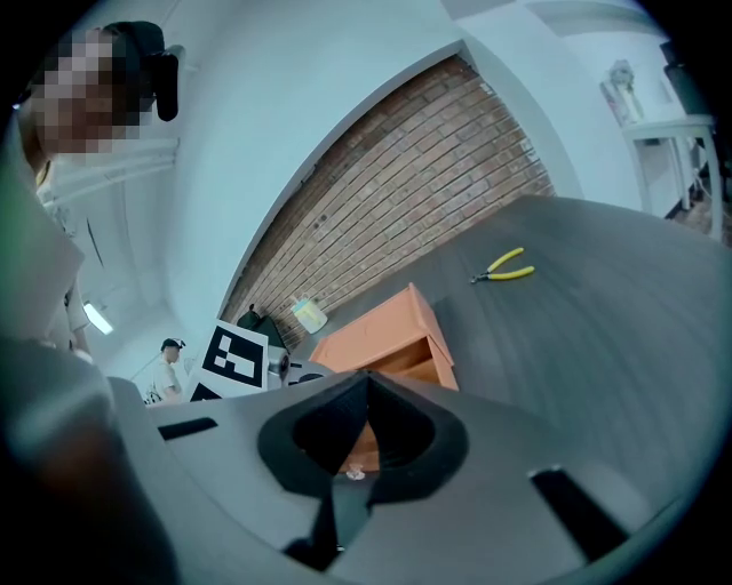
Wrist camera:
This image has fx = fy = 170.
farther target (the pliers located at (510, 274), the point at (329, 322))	The point at (329, 322).
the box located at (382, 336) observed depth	24.8 centimeters.
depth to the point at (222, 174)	80.5 centimeters.
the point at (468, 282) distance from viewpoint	33.1 centimeters.
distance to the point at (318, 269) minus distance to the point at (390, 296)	51.1 centimeters.
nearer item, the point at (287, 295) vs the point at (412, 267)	The point at (412, 267).
